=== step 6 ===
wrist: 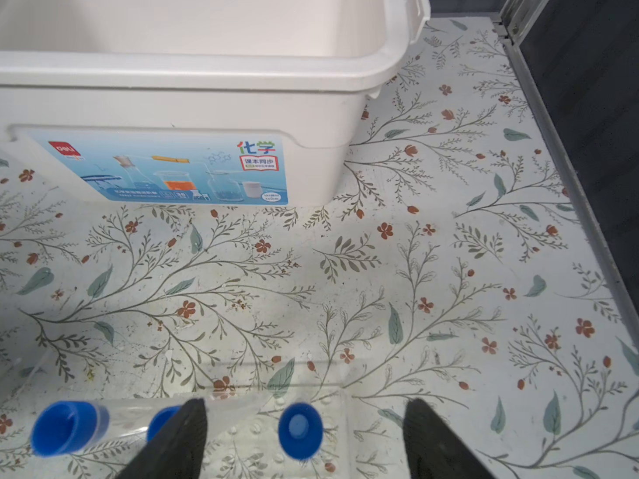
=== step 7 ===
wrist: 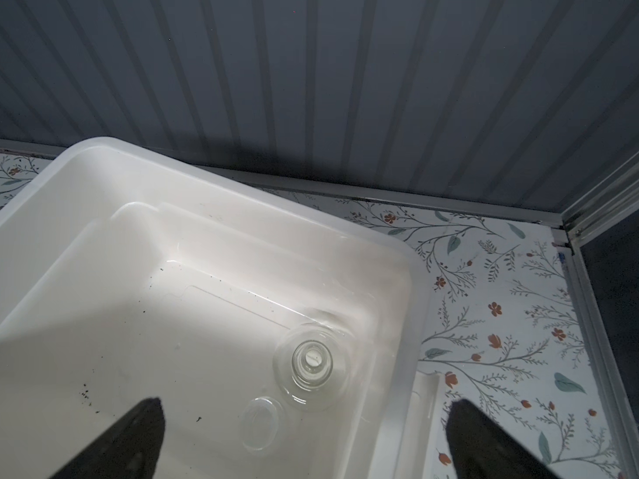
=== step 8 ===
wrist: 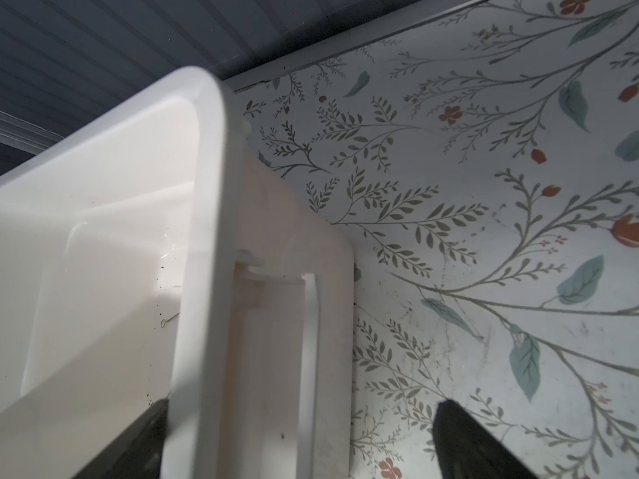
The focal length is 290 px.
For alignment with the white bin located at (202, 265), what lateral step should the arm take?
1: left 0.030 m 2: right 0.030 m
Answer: 1
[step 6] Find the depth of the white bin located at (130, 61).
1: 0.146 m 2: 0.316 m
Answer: 1
